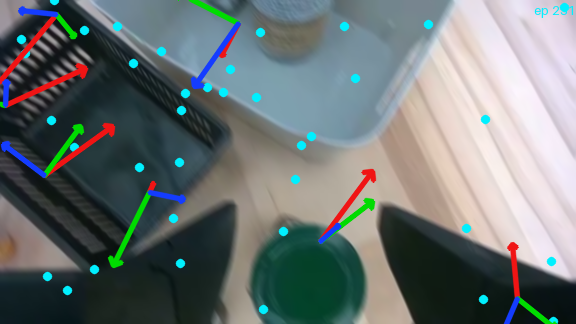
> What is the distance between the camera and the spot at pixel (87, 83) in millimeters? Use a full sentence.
The scene depth at the spot at pixel (87, 83) is 235 millimeters.
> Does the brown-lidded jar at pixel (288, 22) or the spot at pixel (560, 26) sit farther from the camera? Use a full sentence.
Between the brown-lidded jar at pixel (288, 22) and the spot at pixel (560, 26), the object deeper in the scene is the spot at pixel (560, 26).
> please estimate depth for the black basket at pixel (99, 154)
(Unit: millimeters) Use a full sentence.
The distance between the lens and the black basket at pixel (99, 154) is 224 millimeters.
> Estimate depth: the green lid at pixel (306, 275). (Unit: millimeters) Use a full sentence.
The green lid at pixel (306, 275) appears at a camera distance of 110 millimeters.
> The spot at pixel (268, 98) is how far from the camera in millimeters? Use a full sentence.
Measured from the camera, the spot at pixel (268, 98) is 237 millimeters away.
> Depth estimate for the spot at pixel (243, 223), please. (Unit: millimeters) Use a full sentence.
The range from the camera to the spot at pixel (243, 223) is 219 millimeters.
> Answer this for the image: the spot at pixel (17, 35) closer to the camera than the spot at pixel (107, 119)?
Yes
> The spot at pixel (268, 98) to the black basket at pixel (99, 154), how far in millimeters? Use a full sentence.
Measured in 3D, the distance from the spot at pixel (268, 98) to the black basket at pixel (99, 154) is 139 millimeters.
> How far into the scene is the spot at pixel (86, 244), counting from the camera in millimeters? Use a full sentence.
Relative to the camera, the spot at pixel (86, 244) sits at a depth of 167 millimeters.
